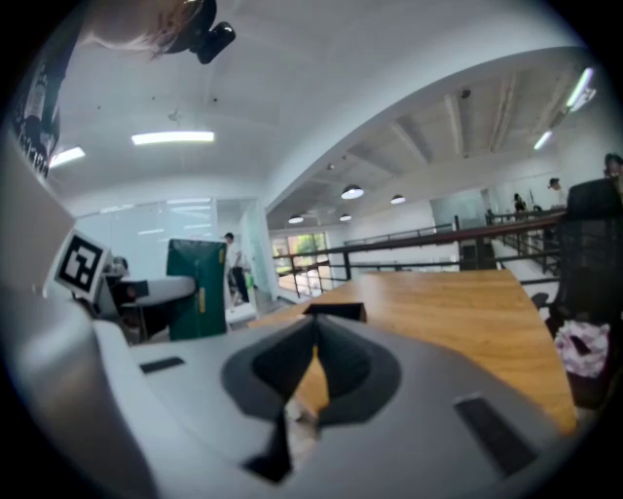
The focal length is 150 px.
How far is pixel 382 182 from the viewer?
6313mm

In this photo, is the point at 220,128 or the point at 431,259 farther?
the point at 431,259

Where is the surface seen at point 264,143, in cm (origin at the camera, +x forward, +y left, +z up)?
(292.3, 119.1, 237.1)

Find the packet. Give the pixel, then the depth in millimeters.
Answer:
(198,289), 160 millimeters

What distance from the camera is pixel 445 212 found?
4.950 meters

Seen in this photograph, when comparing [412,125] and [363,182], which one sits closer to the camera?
[412,125]

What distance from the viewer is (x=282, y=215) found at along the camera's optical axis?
6487mm

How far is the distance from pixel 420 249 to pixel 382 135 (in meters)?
4.539

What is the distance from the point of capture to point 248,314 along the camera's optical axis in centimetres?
153.6

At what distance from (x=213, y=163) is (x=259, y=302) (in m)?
3.391

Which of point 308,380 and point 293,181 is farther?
point 293,181

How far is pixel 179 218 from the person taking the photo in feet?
7.355

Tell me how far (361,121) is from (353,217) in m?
7.087

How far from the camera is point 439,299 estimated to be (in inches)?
19.00

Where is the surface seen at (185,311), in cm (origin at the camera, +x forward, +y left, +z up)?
(14.9, 17.5, -8.9)

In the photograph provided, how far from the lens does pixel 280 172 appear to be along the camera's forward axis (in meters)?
2.552

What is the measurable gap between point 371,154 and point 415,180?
9.056ft

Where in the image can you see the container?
(335, 313)

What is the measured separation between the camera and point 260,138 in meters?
2.755
